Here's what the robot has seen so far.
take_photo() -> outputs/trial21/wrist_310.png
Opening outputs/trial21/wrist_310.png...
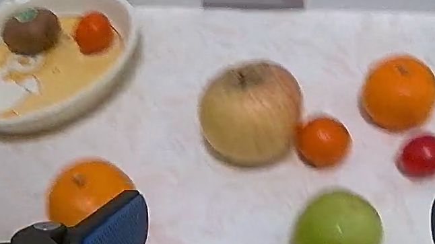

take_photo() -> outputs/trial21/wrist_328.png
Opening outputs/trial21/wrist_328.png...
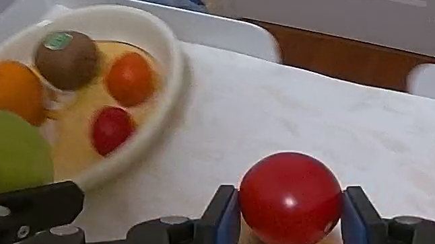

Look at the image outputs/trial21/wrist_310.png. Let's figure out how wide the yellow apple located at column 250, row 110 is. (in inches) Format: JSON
{"value_in": 2.7}
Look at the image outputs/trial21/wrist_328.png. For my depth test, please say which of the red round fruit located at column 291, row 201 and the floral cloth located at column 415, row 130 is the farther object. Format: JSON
{"value": "floral cloth"}
